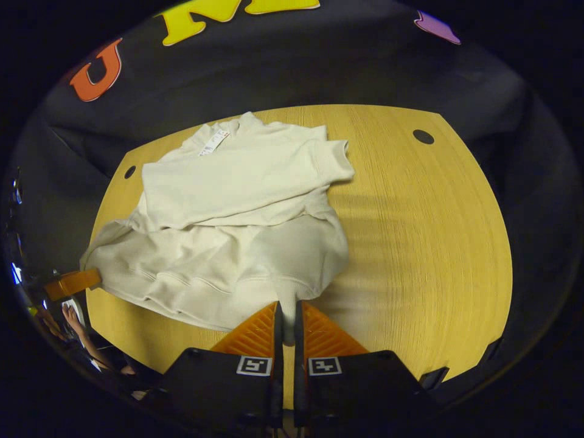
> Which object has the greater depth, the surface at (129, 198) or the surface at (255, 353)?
The surface at (129, 198) is deeper.
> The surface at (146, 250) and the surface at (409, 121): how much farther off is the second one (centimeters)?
Around 10.9 centimetres, I think.
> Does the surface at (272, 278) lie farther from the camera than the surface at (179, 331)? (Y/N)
N.
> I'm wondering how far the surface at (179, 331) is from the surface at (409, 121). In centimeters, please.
About 73.3 centimetres apart.
